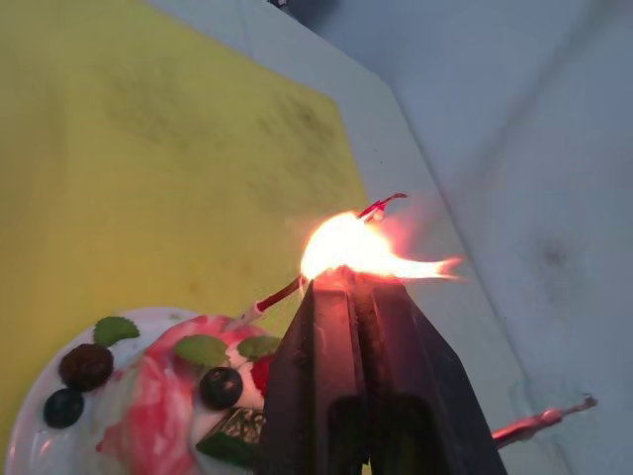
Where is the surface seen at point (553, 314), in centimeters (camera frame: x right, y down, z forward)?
(32.5, 10.3, 52.8)

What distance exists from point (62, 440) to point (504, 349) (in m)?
0.528

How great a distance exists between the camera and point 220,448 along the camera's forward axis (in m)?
0.122

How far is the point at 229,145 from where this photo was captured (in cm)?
32.8

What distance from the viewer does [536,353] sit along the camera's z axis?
0.533 meters

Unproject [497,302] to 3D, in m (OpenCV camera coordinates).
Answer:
(0.270, 0.095, 0.581)

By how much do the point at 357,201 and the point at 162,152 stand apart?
0.724 feet

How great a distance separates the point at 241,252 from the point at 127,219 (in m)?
0.081

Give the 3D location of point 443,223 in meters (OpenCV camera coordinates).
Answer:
(0.195, -0.026, 0.604)

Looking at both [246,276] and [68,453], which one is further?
[246,276]

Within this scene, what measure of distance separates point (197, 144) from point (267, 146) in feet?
0.262

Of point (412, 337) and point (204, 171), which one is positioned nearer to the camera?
point (412, 337)

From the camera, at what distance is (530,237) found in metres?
0.563

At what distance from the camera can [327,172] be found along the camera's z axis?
1.368ft

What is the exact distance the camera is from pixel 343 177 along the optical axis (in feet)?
1.423

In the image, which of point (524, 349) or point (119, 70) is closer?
point (119, 70)

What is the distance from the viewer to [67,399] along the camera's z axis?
15.2cm

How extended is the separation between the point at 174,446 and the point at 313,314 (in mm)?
85

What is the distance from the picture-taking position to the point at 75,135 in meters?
0.229

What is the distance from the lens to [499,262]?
23.09 inches

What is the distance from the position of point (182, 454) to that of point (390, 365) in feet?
0.309

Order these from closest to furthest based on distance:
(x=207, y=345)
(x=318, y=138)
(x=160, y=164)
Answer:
(x=207, y=345)
(x=160, y=164)
(x=318, y=138)

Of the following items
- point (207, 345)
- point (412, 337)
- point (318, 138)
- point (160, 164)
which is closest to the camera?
point (412, 337)
